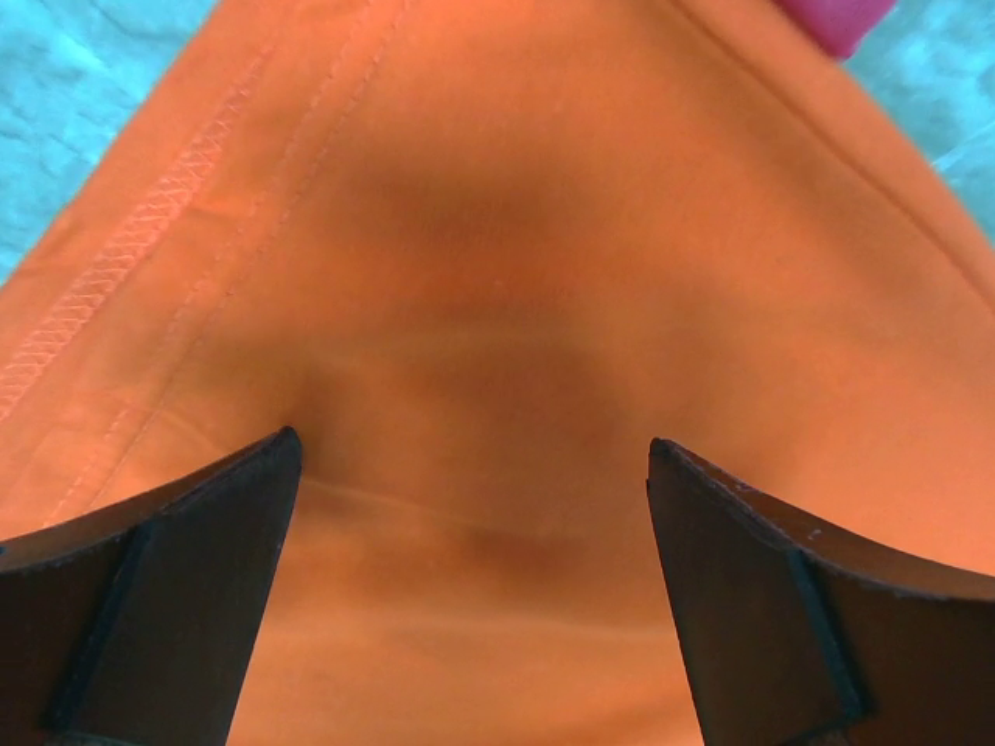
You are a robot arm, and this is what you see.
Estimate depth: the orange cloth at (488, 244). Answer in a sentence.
Looking through the camera, the orange cloth is about 138mm away.

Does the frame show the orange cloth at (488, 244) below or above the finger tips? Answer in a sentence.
In the frame, the orange cloth at (488, 244) is above the finger tips.

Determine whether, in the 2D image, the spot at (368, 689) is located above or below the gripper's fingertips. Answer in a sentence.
In the 2D image, the spot at (368, 689) is below the gripper's fingertips.

